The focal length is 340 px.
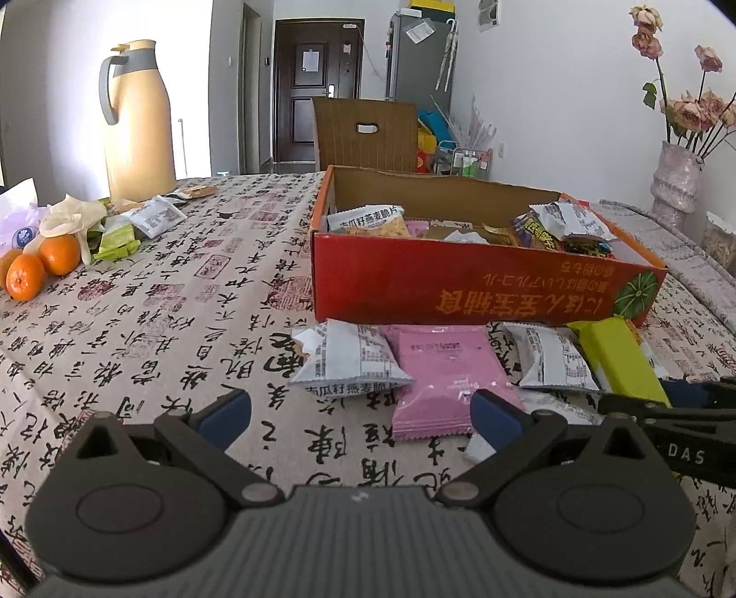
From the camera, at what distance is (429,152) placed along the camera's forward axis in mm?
2343

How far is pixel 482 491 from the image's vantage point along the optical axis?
0.06 metres

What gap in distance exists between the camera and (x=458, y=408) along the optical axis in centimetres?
16.9

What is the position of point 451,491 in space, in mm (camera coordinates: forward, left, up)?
(59, -18, -36)

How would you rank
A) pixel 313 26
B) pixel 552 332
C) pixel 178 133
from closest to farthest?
pixel 552 332
pixel 178 133
pixel 313 26

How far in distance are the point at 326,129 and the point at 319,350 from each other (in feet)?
3.52

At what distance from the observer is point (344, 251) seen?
0.699 feet

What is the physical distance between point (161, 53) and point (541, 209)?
297.9 cm

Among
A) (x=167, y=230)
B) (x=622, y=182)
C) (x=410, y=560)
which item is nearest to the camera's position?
(x=410, y=560)

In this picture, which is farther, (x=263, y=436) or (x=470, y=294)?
(x=470, y=294)

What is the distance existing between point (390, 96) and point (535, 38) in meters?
1.67

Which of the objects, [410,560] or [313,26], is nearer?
[410,560]

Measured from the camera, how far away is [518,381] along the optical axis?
20.7cm

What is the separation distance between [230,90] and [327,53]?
1893mm

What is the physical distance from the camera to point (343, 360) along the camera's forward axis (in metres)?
0.17

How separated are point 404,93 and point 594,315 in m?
2.99

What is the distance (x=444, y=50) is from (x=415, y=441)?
3218 millimetres

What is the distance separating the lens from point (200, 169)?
94.57 inches

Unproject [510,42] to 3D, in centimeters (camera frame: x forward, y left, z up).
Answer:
(140.1, -85.7, 152.8)

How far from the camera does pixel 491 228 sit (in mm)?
402

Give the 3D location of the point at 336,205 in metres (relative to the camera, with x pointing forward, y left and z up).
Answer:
(0.418, 0.032, 0.128)

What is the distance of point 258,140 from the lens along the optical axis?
3.52 m
